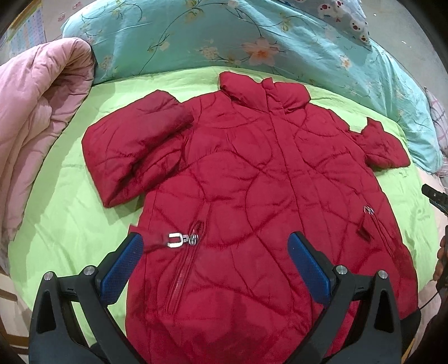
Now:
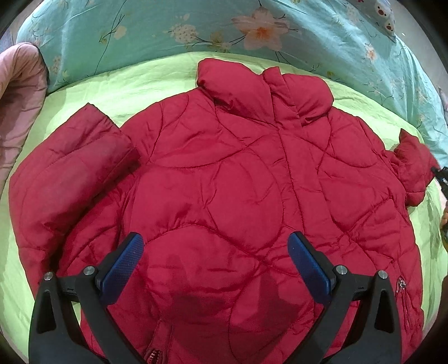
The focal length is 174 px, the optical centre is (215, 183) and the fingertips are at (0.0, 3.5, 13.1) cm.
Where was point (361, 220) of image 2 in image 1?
[323, 162]
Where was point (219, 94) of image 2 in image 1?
[234, 94]
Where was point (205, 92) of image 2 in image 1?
[225, 92]
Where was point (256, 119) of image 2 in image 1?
[256, 109]
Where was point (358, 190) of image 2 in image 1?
[322, 147]
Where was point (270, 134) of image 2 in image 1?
[264, 117]
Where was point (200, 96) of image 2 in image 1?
[222, 95]
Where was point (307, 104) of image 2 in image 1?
[289, 100]
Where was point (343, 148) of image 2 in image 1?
[313, 126]
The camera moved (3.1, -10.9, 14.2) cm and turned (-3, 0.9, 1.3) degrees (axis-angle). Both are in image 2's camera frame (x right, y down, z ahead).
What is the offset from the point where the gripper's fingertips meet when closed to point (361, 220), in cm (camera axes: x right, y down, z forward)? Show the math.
In image 1: (323, 162)
Lens distortion: too large to triangulate
Depth ≈ 15.5 cm
Right of the camera ≈ 18.1 cm
Down from the camera ≈ 4.7 cm
Offset = (right, down, depth) - fingertips = (18.1, 4.7, 15.5) - (0.0, 3.5, 13.1) = (18.1, 1.2, 2.4) cm
Between the fingers? no
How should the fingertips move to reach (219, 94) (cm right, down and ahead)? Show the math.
In image 1: (234, 94)
Lens distortion: too large to triangulate
Depth ≈ 23.2 cm
Right of the camera ≈ 0.6 cm
Down from the camera ≈ -13.0 cm
Offset = (right, down, depth) - fingertips = (0.6, -13.0, 23.2) - (0.0, 3.5, 13.1) = (0.6, -16.5, 10.1) cm
Between the fingers? no
